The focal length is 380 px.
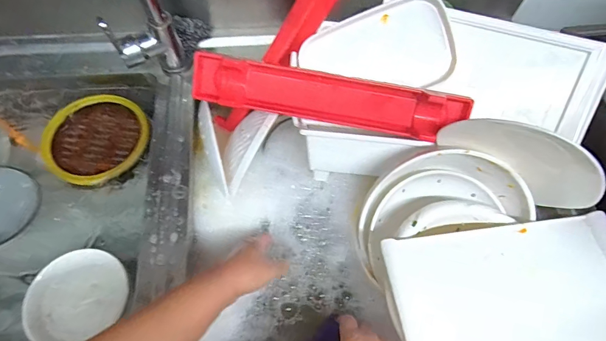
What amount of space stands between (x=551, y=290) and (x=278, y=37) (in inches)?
20.23

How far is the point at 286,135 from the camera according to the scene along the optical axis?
659 mm

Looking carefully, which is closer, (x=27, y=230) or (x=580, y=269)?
(x=580, y=269)

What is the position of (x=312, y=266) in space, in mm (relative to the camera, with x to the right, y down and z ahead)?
(14, 143, 574)

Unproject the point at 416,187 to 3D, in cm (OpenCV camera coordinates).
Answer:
(17.0, 2.5, 57.5)

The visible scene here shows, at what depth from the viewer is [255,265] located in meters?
0.46

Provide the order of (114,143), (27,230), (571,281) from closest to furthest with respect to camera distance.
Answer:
1. (571,281)
2. (27,230)
3. (114,143)

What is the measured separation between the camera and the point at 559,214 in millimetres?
551

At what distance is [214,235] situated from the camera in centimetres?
57.2

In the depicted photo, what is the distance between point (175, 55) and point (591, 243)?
680 mm

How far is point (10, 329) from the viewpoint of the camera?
495 millimetres

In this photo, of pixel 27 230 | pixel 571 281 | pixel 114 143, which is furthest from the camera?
pixel 114 143

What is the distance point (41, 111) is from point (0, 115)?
73 mm

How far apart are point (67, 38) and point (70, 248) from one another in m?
0.36

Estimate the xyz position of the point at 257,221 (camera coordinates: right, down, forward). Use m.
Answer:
(-0.071, 0.079, 0.595)

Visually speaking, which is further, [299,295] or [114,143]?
[114,143]

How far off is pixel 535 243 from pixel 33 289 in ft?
2.23

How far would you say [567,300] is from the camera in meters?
0.50

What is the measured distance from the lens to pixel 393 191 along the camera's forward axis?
1.842 feet

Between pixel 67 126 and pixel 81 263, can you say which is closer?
pixel 81 263

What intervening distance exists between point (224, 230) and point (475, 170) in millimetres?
383

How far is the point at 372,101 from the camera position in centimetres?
55.8

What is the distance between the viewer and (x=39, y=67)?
65.4cm
